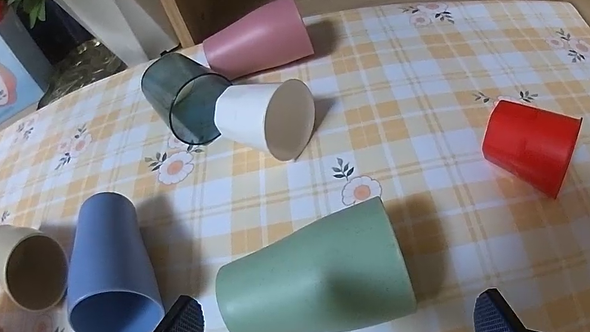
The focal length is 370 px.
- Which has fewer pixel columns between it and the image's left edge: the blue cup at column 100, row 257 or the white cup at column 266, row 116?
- The blue cup
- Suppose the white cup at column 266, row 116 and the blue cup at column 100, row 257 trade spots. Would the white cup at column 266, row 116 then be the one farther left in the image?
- Yes
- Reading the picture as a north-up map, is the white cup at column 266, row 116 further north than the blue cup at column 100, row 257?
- Yes
